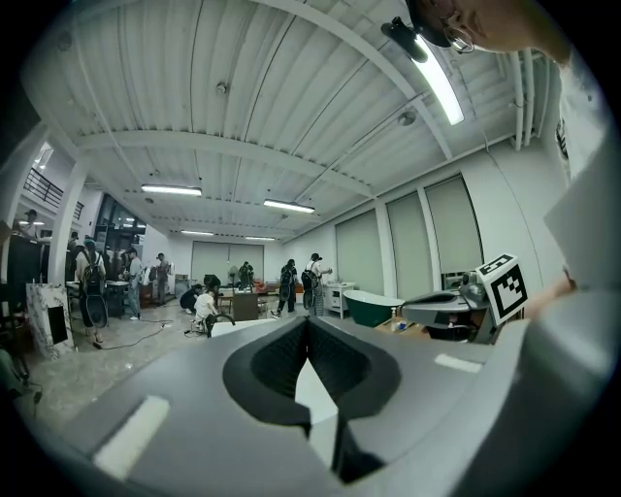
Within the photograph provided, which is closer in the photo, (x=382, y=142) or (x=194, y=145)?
(x=194, y=145)

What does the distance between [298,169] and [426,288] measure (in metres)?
3.116

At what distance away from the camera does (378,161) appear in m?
2.196

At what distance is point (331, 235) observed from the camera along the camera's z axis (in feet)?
14.901

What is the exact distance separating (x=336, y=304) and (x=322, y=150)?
3.274m

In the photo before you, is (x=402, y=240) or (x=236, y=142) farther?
(x=402, y=240)

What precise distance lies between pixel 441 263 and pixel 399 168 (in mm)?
1912

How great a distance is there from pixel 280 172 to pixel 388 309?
3.009m

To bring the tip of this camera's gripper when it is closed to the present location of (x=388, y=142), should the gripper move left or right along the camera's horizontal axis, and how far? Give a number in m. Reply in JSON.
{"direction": "right", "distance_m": 1.242}

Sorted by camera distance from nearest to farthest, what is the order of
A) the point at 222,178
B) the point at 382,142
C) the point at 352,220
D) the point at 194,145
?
1. the point at 194,145
2. the point at 382,142
3. the point at 222,178
4. the point at 352,220

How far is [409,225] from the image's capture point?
2.602 meters

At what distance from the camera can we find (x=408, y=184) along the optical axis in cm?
251.2

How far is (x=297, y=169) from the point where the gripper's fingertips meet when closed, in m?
2.375

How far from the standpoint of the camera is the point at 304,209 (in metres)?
3.284

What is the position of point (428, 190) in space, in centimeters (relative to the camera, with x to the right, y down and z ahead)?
(237.8, -103.4, 223.3)

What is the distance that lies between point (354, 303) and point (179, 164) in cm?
406.3

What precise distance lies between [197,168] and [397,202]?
158.85 inches

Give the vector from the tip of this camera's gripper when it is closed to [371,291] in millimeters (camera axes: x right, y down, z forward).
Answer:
(1590, 1098, 3155)

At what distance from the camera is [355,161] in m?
2.243

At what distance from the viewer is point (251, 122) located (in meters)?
1.446

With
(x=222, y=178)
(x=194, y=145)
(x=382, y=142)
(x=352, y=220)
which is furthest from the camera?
(x=352, y=220)

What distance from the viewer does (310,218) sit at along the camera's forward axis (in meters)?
4.489

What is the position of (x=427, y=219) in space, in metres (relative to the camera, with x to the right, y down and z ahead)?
(2.255, -0.450, 2.216)

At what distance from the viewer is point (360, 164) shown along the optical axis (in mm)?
2308

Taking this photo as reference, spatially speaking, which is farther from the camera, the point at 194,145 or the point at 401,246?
the point at 401,246

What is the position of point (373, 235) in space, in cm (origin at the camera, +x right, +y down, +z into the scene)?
(165.9, -21.7, 336.9)

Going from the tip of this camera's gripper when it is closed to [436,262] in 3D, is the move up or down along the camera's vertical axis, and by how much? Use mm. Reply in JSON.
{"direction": "down", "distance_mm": 268}
